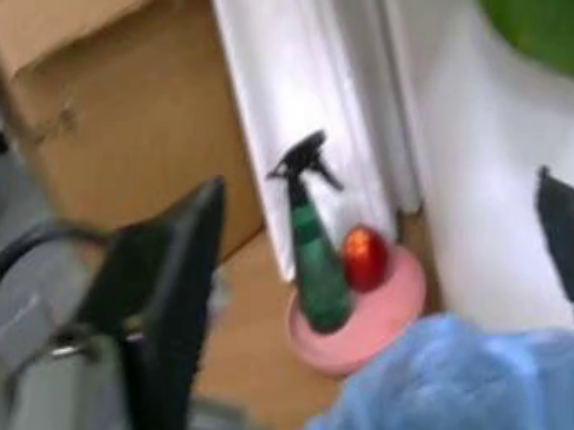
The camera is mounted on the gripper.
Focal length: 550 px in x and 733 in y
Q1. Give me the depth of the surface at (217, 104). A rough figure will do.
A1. 94 cm

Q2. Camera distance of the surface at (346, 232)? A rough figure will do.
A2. 81 cm

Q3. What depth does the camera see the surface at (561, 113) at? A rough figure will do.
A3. 41 cm

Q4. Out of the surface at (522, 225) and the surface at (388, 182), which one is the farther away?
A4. the surface at (388, 182)

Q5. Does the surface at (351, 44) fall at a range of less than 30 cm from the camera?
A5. no

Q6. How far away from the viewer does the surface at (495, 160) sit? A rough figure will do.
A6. 47 cm

